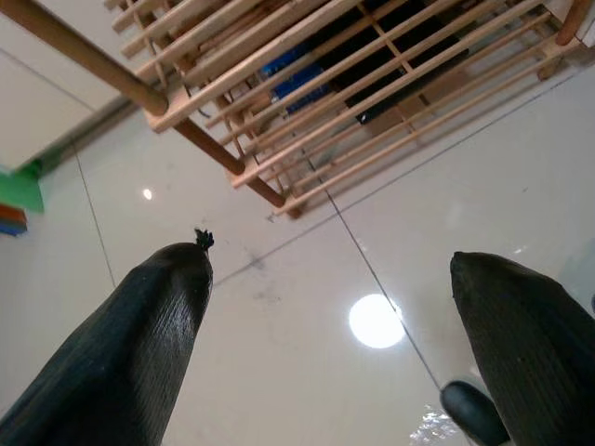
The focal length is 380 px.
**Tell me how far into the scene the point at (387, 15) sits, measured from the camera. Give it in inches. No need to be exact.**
21 in

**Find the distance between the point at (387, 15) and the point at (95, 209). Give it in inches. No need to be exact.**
34 in

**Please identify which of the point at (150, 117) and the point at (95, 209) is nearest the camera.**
The point at (150, 117)

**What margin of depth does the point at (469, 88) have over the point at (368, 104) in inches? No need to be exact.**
5 in

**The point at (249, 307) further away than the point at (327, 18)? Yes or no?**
Yes

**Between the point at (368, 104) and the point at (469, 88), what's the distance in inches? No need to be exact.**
10 in

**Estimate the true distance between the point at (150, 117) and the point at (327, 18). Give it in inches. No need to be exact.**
8 in

